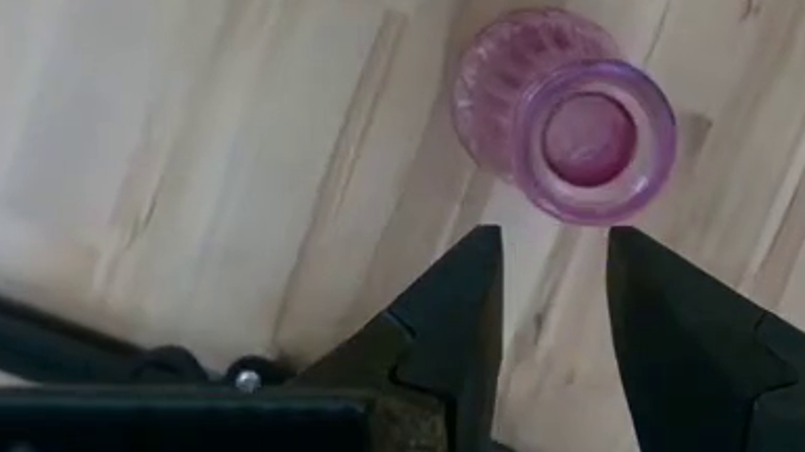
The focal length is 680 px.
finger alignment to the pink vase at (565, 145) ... Right: 0.1 in; up: 0.2 in
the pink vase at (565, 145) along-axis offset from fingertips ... 1.5 in
